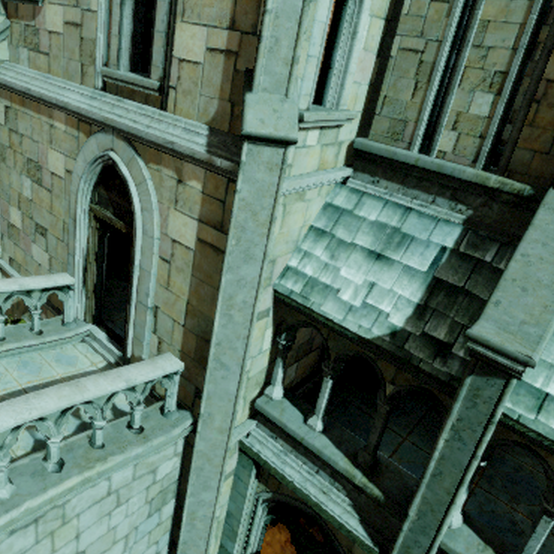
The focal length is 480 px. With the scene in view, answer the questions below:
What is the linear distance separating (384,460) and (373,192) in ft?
14.3

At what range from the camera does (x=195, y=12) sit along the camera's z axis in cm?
609

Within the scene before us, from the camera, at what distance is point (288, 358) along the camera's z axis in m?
9.59

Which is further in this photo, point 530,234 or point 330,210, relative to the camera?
point 330,210

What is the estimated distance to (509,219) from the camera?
6991 millimetres

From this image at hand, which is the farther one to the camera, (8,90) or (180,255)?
(8,90)

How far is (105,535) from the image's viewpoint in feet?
24.5

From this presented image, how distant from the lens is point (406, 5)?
695cm

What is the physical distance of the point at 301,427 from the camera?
28.0ft

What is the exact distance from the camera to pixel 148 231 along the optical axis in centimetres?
744

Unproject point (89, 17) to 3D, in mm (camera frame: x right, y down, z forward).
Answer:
(-3176, -4388, 7392)

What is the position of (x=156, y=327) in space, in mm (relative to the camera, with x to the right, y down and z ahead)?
(-2081, 830, 8047)

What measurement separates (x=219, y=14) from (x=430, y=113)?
340 centimetres

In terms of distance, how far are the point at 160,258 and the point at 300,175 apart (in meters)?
2.54

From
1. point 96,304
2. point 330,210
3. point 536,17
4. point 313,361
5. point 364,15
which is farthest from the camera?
point 313,361

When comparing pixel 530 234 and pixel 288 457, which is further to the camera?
pixel 288 457

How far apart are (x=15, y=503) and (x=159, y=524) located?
12.2ft

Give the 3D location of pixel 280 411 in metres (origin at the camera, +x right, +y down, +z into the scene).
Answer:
(0.00, 2.33, 8.79)

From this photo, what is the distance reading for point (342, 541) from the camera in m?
8.72

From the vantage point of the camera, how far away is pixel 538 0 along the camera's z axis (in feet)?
19.9

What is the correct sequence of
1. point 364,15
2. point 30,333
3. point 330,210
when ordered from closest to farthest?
point 364,15 → point 330,210 → point 30,333

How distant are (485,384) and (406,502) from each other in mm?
2589

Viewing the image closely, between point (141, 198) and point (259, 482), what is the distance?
593 cm
